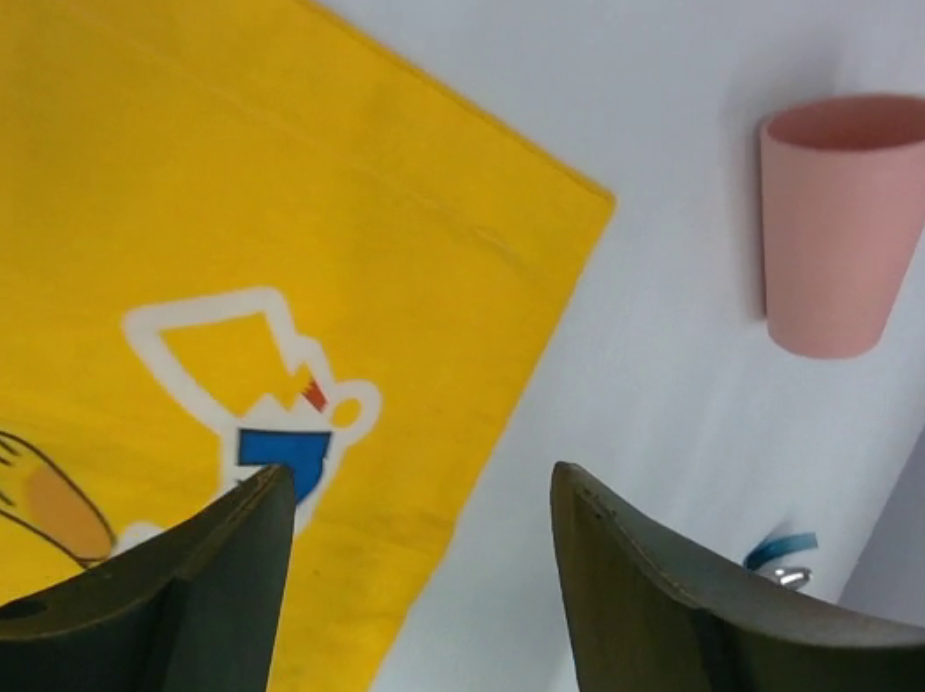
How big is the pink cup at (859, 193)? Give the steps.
Real span ≈ 14.0 cm
Opposite edges: (859, 95), (859, 354)
Apparent span = 354 - 95 = 259 px
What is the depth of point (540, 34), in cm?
29.7
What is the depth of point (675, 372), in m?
0.41
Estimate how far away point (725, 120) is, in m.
0.36
